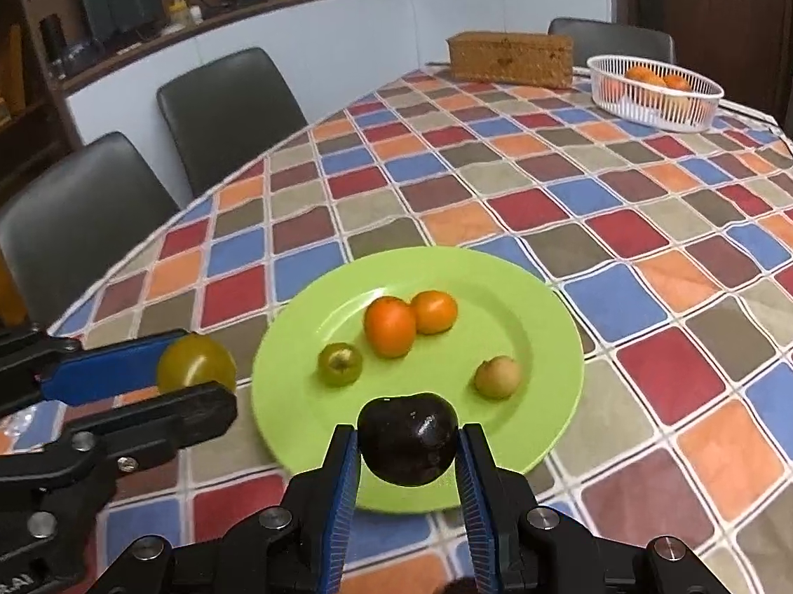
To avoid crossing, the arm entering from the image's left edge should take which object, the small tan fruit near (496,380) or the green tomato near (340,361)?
the green tomato
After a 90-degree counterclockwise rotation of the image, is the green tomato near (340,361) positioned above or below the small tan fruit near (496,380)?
below
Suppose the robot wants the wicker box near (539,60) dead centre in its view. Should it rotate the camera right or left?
right
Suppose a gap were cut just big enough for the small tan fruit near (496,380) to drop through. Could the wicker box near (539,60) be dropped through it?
no
